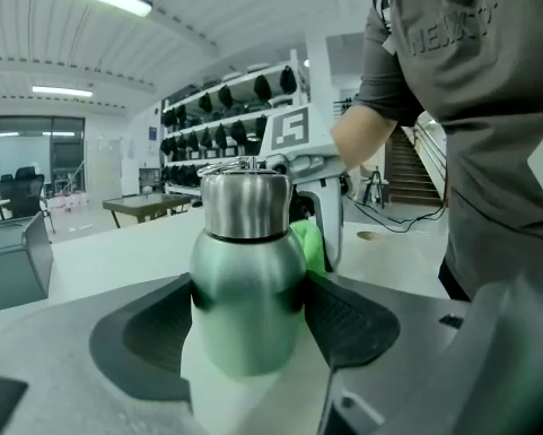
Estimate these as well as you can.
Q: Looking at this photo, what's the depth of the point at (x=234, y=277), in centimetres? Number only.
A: 8.6
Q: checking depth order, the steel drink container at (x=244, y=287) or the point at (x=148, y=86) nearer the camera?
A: steel drink container at (x=244, y=287)
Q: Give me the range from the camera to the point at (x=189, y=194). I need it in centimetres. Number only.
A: 214.7
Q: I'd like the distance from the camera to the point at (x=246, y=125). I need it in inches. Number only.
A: 65.0
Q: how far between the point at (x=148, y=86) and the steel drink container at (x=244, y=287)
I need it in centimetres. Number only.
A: 453.4
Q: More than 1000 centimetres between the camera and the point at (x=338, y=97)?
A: nope
